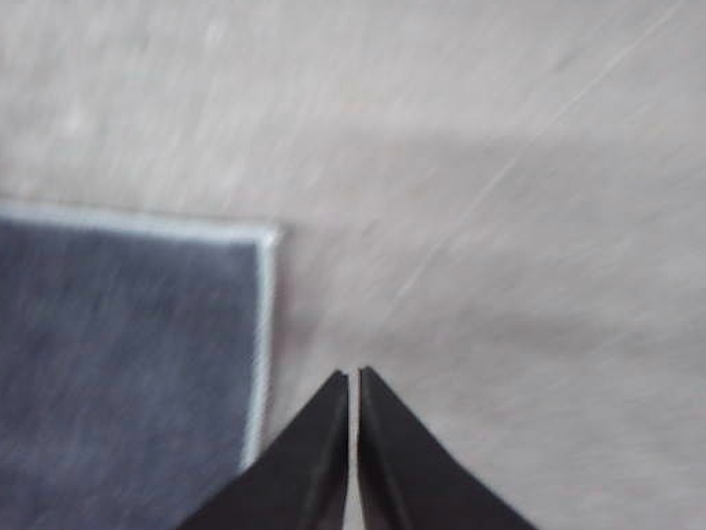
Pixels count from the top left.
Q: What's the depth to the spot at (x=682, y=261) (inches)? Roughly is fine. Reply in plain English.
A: The distance from the camera to the spot at (x=682, y=261) is 10 inches.
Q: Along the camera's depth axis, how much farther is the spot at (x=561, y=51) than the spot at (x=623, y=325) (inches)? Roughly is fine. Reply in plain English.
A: The depth of the spot at (x=561, y=51) exceeds that of the spot at (x=623, y=325) by 2 inches.
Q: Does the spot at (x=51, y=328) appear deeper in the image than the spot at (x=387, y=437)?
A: yep
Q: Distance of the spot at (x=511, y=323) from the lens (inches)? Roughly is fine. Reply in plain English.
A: From where the picture was taken, the spot at (x=511, y=323) is about 10 inches away.
